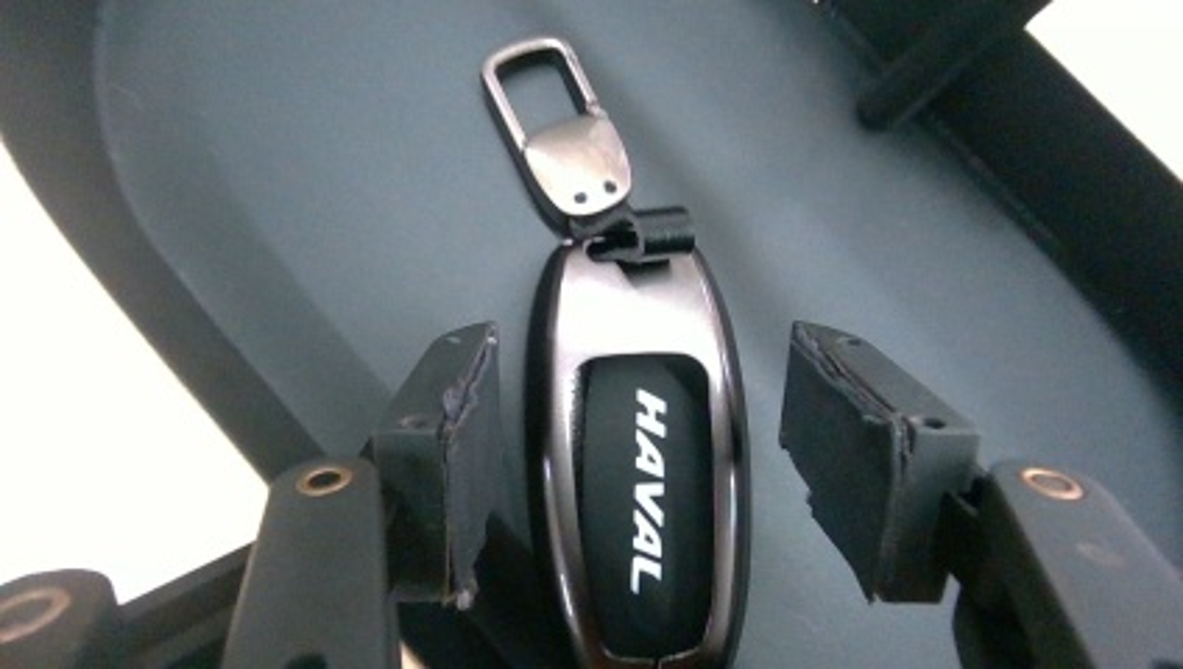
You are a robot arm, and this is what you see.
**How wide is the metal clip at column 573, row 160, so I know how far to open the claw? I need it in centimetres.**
About 2.1 cm.

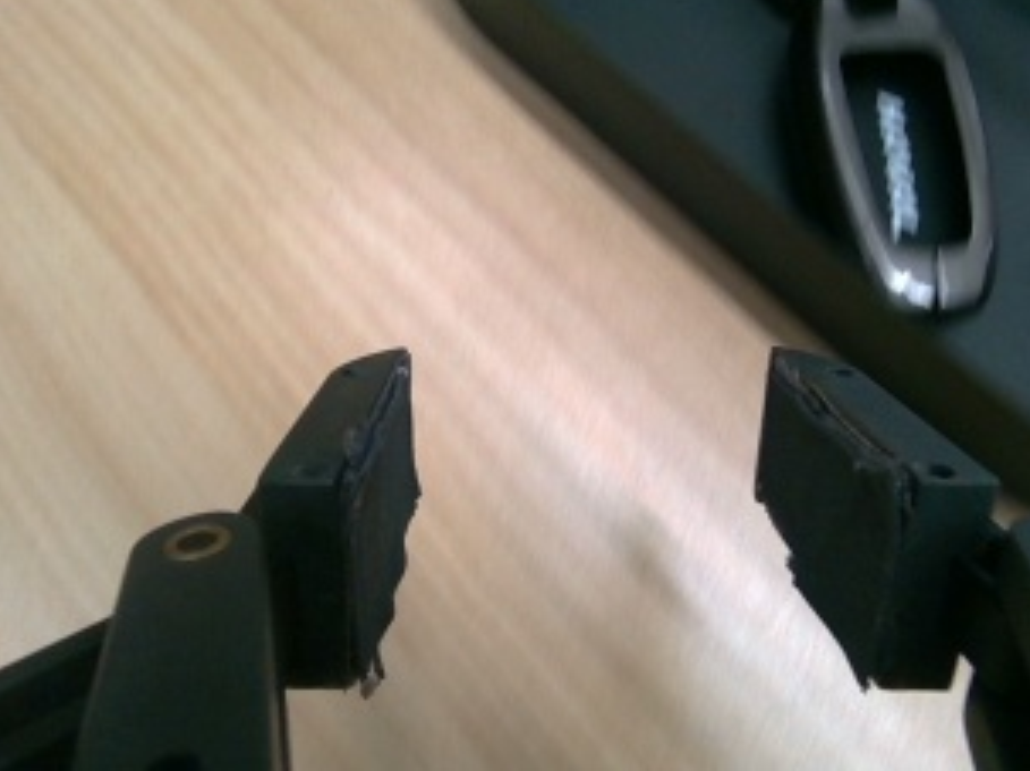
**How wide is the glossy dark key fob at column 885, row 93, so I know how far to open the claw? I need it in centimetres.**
About 3.8 cm.

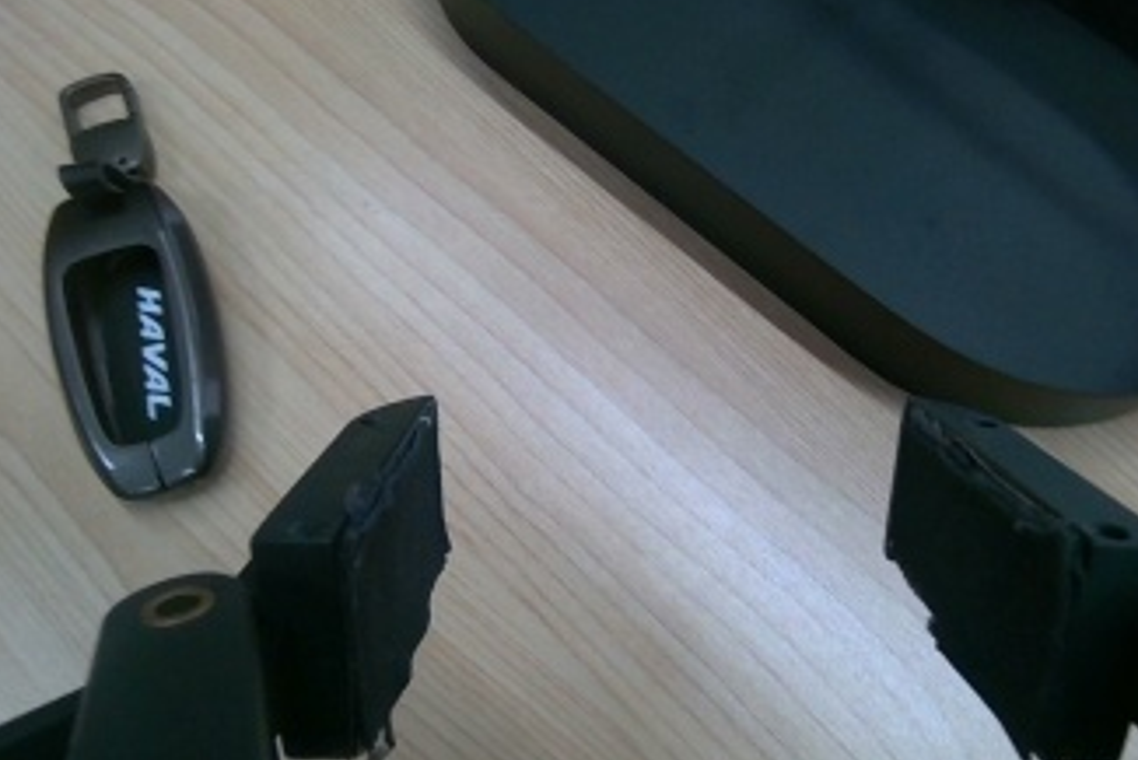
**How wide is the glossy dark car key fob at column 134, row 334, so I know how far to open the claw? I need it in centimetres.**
About 3.9 cm.

